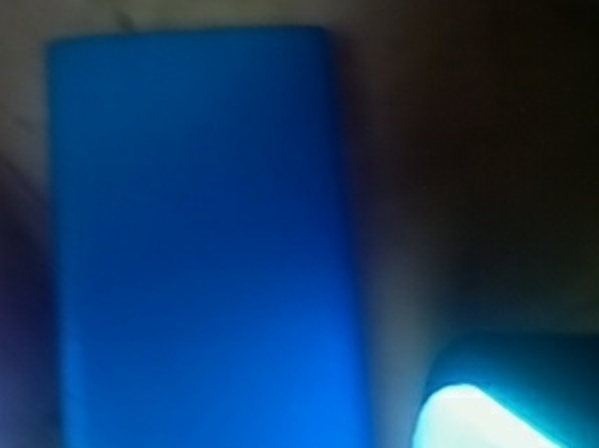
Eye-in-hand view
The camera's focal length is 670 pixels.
viewer distance to the spot at x=175, y=119 - 3.0 in
distance from camera to the spot at x=83, y=113 - 2.9 in
estimated depth of the spot at x=256, y=195 - 3.0 in
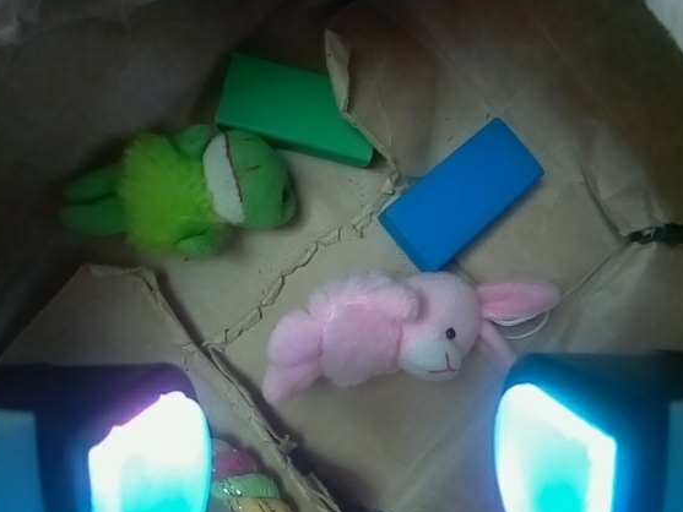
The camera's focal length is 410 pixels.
viewer distance to the spot at x=53, y=131 - 5.4 in
distance from camera to the spot at x=368, y=152 - 6.4 in
estimated depth of the spot at x=236, y=298 - 6.8 in
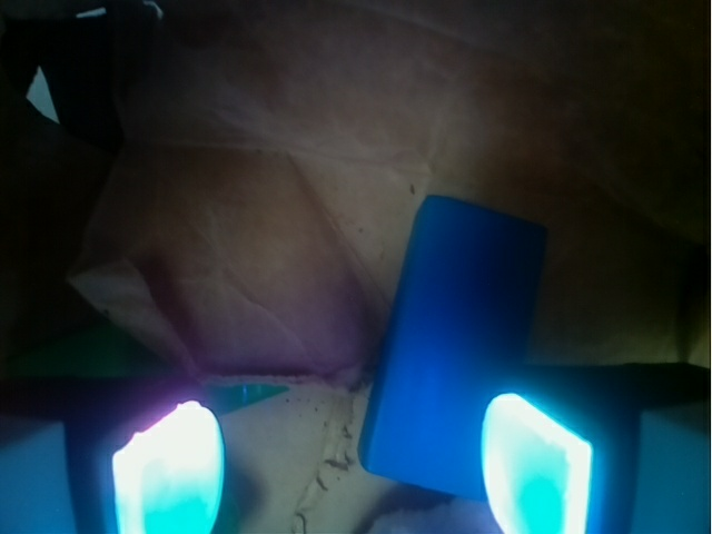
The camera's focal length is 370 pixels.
viewer distance to the spot at x=661, y=53 - 2.5 in
distance from camera to the spot at x=117, y=35 - 3.0 in
estimated depth of the spot at x=151, y=17 - 3.0 in
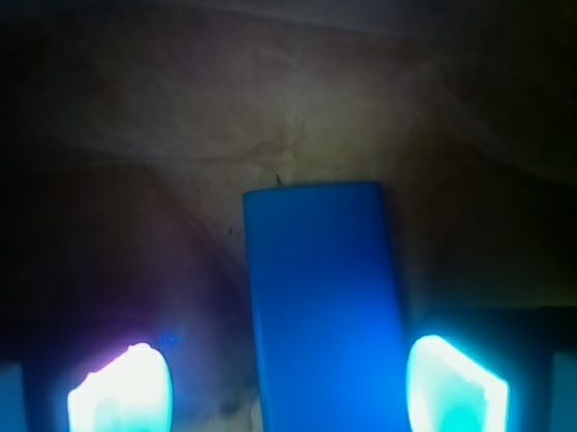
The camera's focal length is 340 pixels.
viewer distance to the spot at x=371, y=127 - 3.4 in
distance from camera to the spot at x=342, y=161 - 3.5 in
estimated depth of the spot at x=286, y=259 - 3.0 in
